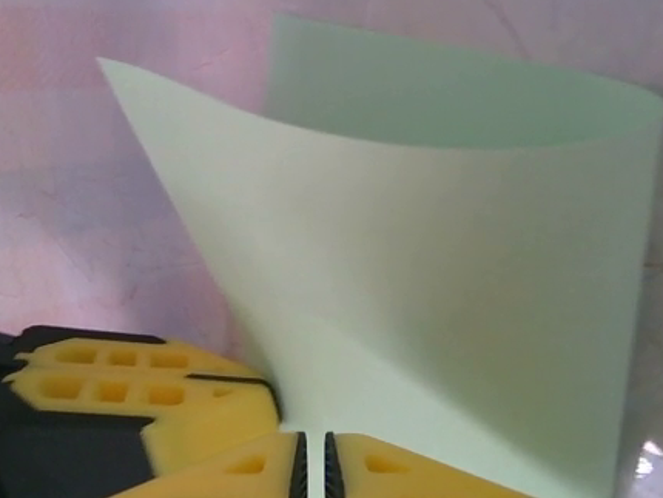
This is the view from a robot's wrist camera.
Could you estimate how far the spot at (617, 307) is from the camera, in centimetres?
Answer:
9.4 cm
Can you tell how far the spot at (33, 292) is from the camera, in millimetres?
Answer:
305 mm
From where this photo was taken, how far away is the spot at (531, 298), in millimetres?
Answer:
103 mm
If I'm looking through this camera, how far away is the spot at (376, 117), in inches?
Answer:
4.7 in
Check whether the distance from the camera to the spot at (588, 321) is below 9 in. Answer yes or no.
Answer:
yes
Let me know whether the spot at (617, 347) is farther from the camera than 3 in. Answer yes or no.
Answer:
yes
